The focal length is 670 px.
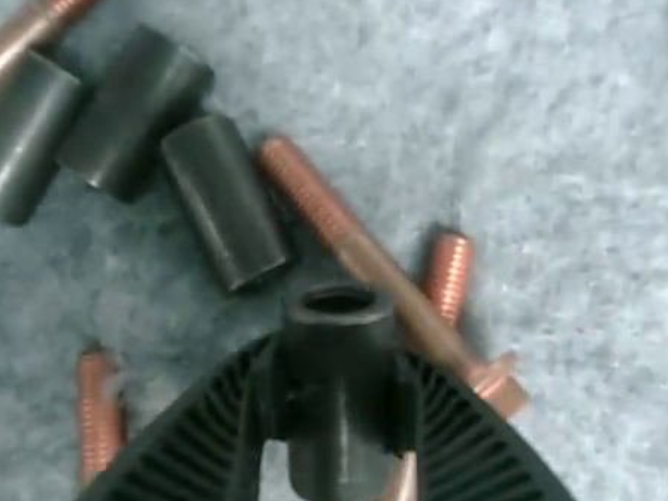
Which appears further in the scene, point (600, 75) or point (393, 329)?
point (600, 75)

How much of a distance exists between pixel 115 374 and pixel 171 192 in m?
0.040

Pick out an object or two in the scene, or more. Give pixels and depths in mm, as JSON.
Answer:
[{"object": "upright black sleeve", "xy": [331, 323], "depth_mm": 106}]

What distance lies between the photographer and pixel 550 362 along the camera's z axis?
0.137 meters

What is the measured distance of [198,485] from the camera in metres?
0.090

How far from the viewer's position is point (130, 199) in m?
0.144

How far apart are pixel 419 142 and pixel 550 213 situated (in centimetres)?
3.2

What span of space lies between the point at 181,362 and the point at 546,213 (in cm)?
8.4

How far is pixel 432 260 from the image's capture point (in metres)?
0.139

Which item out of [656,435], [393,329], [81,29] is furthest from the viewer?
[81,29]

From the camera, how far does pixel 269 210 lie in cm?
13.6

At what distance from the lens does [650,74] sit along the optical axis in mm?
138

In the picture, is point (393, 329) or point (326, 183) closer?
point (393, 329)

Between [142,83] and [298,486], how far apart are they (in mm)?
84

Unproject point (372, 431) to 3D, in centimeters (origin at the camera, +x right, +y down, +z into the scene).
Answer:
(0.7, 3.0, 11.3)

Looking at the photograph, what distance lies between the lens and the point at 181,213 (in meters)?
0.140

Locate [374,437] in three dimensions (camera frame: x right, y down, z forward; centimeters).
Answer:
(0.7, 3.1, 11.4)

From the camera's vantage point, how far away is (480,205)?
14.1 centimetres
